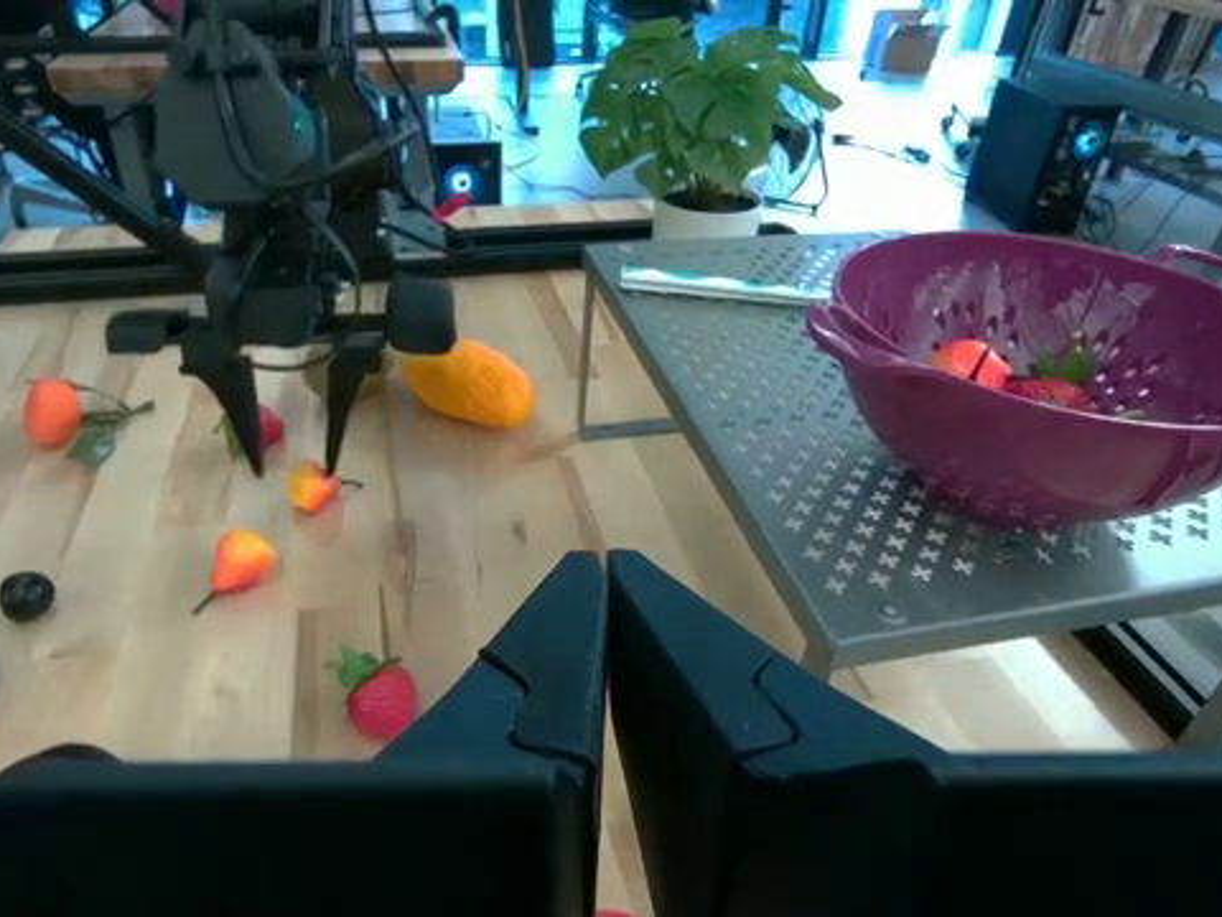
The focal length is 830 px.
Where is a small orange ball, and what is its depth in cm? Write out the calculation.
Position in the image: (54, 398)
Edges: (53, 378), (53, 447)
Size in the image = 447 - 378 = 69 px
Real size ≈ 4.5 cm
Distance from the camera = focal length × real size / size in the image = 830 × 4.5 / 69 = 54.1 cm
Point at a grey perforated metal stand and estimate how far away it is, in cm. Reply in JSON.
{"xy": [910, 582], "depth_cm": 27.4}
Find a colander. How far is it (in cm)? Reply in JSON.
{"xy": [1210, 365], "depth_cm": 29.4}
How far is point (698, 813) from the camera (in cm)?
6.8
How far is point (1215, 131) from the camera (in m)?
2.654
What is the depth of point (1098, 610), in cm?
26.9
